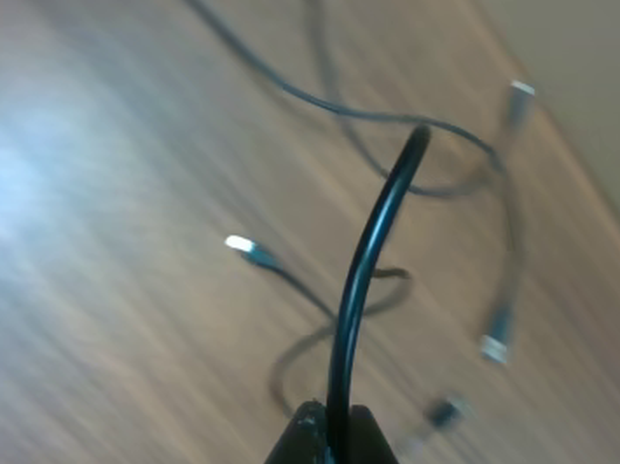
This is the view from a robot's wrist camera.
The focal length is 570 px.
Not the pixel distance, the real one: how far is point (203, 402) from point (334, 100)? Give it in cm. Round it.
~22 cm
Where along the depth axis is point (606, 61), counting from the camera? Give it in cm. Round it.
~39 cm
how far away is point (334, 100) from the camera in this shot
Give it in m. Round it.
~0.40 m
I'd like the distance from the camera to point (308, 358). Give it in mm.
~374 mm
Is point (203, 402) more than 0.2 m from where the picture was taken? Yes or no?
Yes
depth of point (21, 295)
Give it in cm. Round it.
~32 cm
